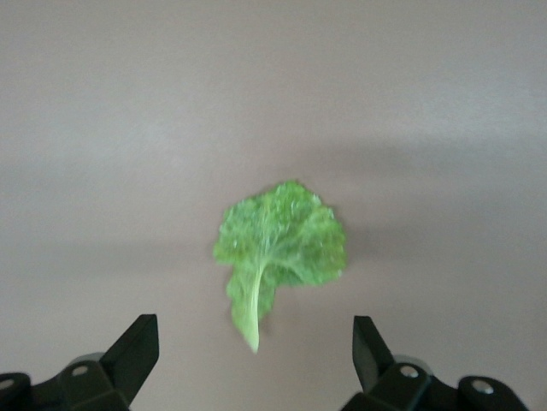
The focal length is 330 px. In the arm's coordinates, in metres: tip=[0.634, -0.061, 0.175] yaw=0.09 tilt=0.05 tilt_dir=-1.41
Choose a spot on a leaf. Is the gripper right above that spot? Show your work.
Leaf: pixel (279, 239)
Where the gripper would land: (265, 247)
Gap right in the picture ≈ 0.015 m
Gap up in the picture ≈ 0.008 m
Picture right, in the arm's axes = (cos(yaw), sin(yaw)) = (cos(0.09), sin(0.09)) = (0.996, 0.090)
Picture up, in the arm's axes = (-sin(yaw), cos(yaw)) = (-0.090, 0.996)
Move = gap right × picture right + gap up × picture up = 0.015 × (0.996, 0.090) + 0.008 × (-0.090, 0.996) = (0.014, 0.009) m
New position = tip + move = (0.634, -0.061) + (0.014, 0.009) = (0.648, -0.052) m
Distance to move = √(0.014² + 0.009²) = 0.017 m
Lined up (within 0.02 m)? 0.017 < 0.02, so yes
